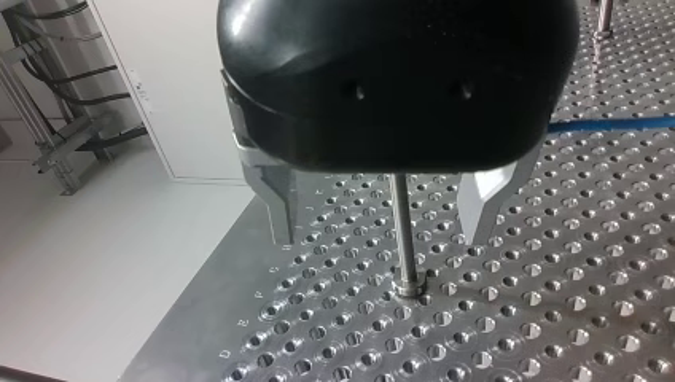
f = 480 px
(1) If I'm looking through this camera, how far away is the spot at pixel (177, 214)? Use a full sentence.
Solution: Looking through the camera, the spot at pixel (177, 214) is about 165.0cm away.
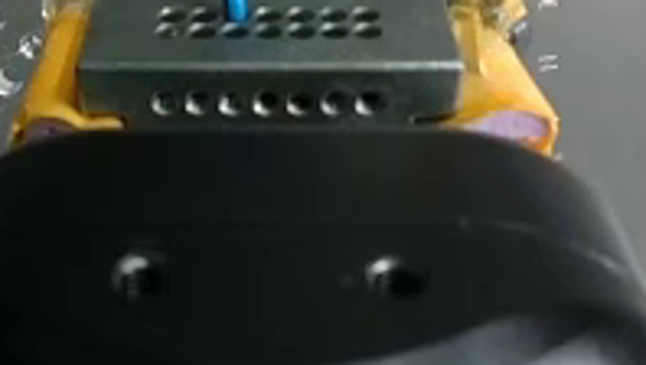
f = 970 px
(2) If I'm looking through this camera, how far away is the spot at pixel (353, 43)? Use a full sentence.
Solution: Looking through the camera, the spot at pixel (353, 43) is about 12.0cm away.
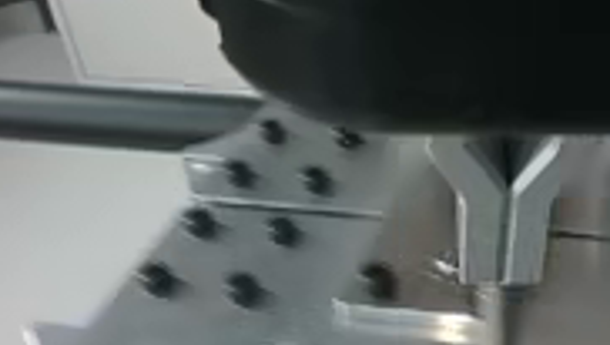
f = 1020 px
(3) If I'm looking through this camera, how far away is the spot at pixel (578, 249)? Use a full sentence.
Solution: Looking through the camera, the spot at pixel (578, 249) is about 30.5cm away.
